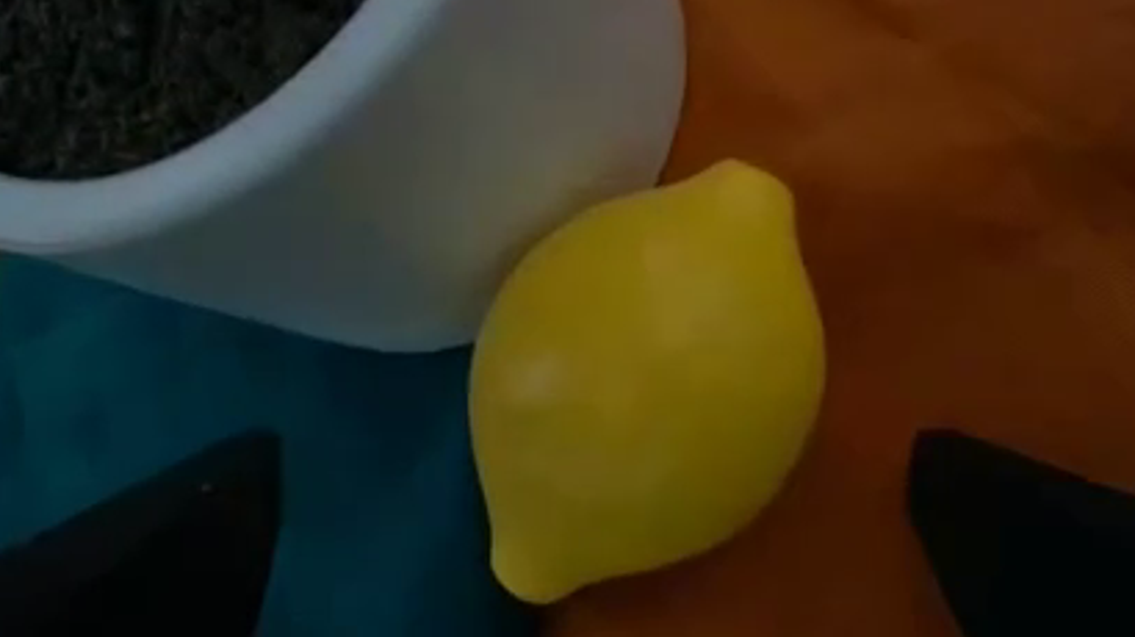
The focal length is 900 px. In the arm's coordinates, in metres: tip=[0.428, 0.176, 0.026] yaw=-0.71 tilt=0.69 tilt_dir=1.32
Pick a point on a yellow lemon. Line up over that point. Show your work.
Yellow lemon: at (649, 380)
Going straight down, the gripper lands at: (601, 480)
Offset right in the image ≈ 0.008 m
Offset up in the image ≈ 0.011 m
Image right, in the arm's axes = (cos(yaw), sin(yaw)) = (cos(-0.71), sin(-0.71)) = (0.758, -0.652)
Image up, in the arm's axes = (-sin(yaw), cos(yaw)) = (0.652, 0.758)
Move = offset right × image right + offset up × image up = 0.008 × (0.758, -0.652) + 0.011 × (0.652, 0.758) = (0.013, 0.003) m
New position = tip + move = (0.428, 0.176) + (0.013, 0.003) = (0.441, 0.179) m
Length of the move = √(0.013² + 0.003²) = 0.013 m
Already lined up (within 0.02 m)? 0.013 < 0.02, so yes
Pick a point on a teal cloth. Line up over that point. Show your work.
Teal cloth: at (375, 541)
Going straight down, the gripper lands at: (601, 480)
Offset right in the image ≈ -0.044 m
Offset up in the image ≈ -0.006 m
Image right, in the arm's axes = (cos(yaw), sin(yaw)) = (cos(-0.71), sin(-0.71)) = (0.758, -0.652)
Image up, in the arm's axes = (-sin(yaw), cos(yaw)) = (0.652, 0.758)
Move = offset right × image right + offset up × image up = -0.044 × (0.758, -0.652) + (-0.006) × (0.652, 0.758) = (-0.037, 0.024) m
New position = tip + move = (0.428, 0.176) + (-0.037, 0.024) = (0.391, 0.200) m
Length of the move = √((-0.037)² + 0.024²) = 0.044 m
Already lined up (within 0.02 m)? 0.044 ≥ 0.02, so no
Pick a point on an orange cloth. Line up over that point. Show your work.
Orange cloth: at (1014, 148)
Going straight down, the gripper lands at: (601, 480)
Offset right in the image ≈ 0.053 m
Offset up in the image ≈ 0.041 m
Image right, in the arm's axes = (cos(yaw), sin(yaw)) = (cos(-0.71), sin(-0.71)) = (0.758, -0.652)
Image up, in the arm's axes = (-sin(yaw), cos(yaw)) = (0.652, 0.758)
Move = offset right × image right + offset up × image up = 0.053 × (0.758, -0.652) + 0.041 × (0.652, 0.758) = (0.067, -0.003) m
New position = tip + move = (0.428, 0.176) + (0.067, -0.003) = (0.495, 0.173) m
Length of the move = √(0.067² + (-0.003)²) = 0.067 m
Already lined up (within 0.02 m)? 0.067 ≥ 0.02, so no
